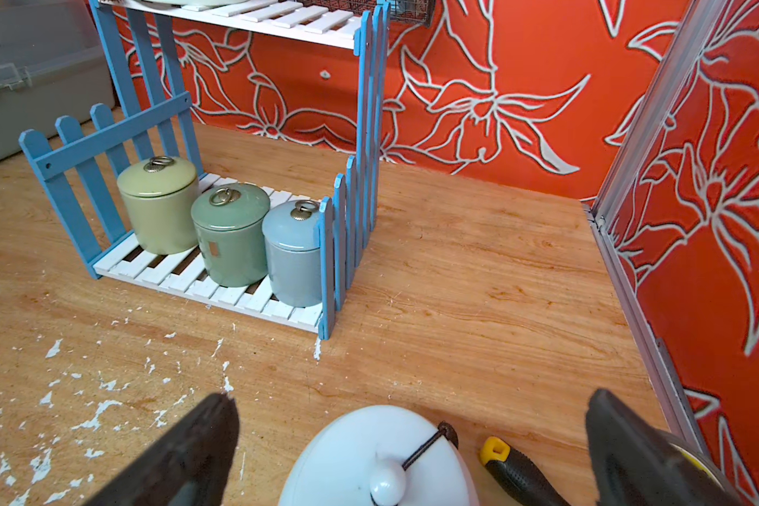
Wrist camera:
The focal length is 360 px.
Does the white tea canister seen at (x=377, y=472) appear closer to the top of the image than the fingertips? No.
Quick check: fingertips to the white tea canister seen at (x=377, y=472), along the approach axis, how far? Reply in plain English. About 5.0 centimetres.
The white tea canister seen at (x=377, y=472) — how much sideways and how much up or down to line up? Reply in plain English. The move is 1.7 centimetres to the left and 11.6 centimetres down.
